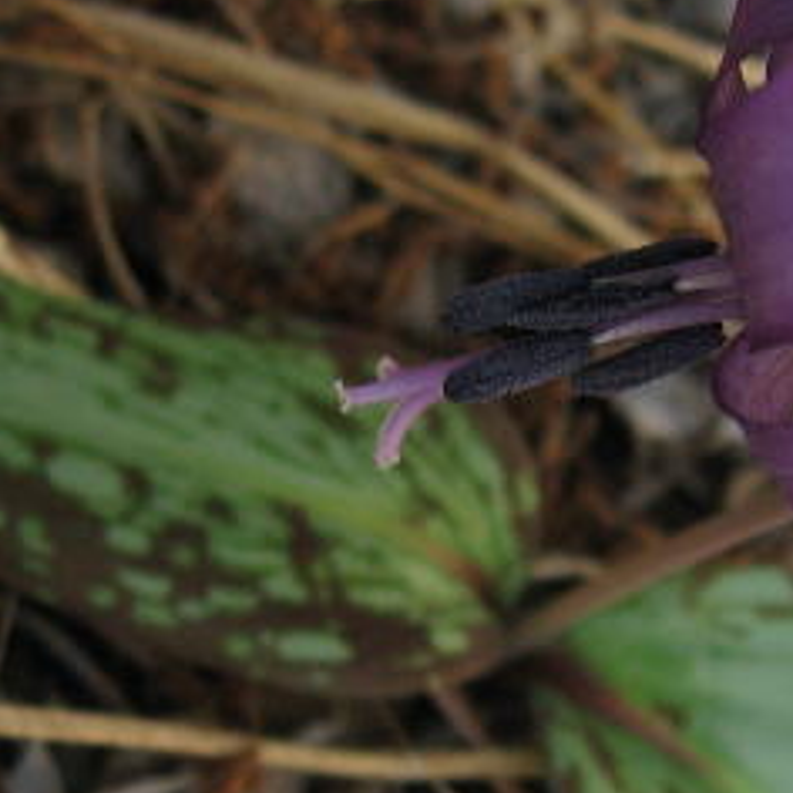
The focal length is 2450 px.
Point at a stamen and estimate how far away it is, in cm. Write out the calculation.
Position in the image: (589, 307)
Edge pixels: (505, 324), (673, 294)
Span in the image = √((673 - 505)² + (324 - 294)²) = 171 px
Physical span ≈ 1.2 cm
Depth = focal length · physical span / span in the image = 2450 · 1.2 / 171 = 17.2 cm
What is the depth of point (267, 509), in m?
0.217
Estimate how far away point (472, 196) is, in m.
0.249
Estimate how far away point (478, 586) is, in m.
0.229
